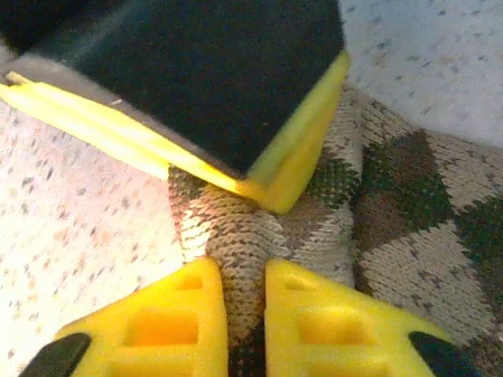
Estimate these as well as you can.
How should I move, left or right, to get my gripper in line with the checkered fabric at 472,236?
Right

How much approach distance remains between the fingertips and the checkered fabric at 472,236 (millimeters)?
~13 millimeters

